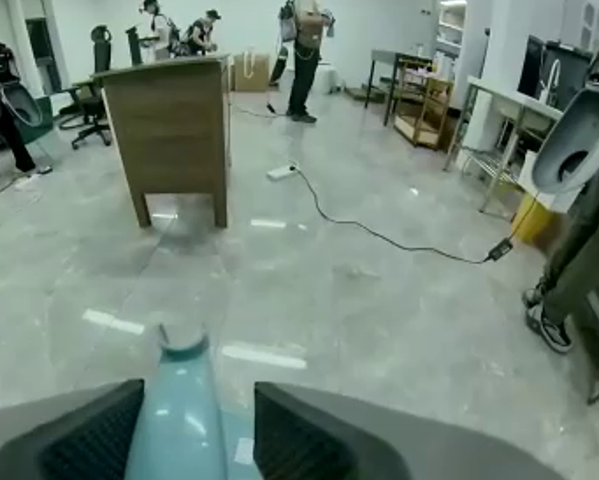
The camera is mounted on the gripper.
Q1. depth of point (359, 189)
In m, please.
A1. 1.807

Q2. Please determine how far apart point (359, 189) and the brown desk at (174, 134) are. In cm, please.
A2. 123.1

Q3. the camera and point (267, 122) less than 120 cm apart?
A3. No.

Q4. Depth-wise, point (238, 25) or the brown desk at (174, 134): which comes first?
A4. brown desk at (174, 134)

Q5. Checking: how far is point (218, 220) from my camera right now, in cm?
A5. 124.0

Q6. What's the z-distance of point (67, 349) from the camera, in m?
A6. 0.626

